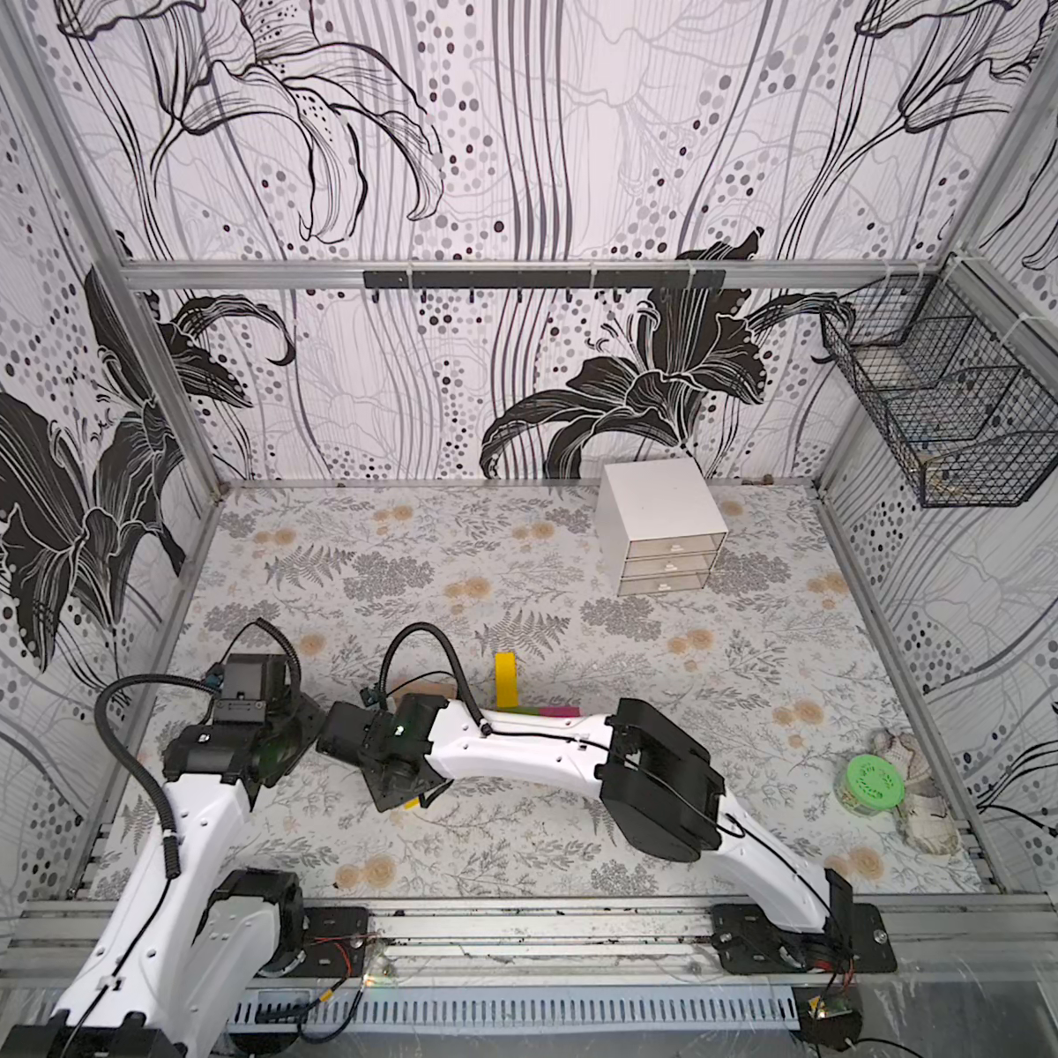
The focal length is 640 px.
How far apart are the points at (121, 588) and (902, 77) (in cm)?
124.8
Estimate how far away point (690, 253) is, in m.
0.939
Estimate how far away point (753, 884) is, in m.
0.608
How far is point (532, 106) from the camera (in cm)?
79.4
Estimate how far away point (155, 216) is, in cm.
88.7
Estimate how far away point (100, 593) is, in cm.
92.2
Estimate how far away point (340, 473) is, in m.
1.265
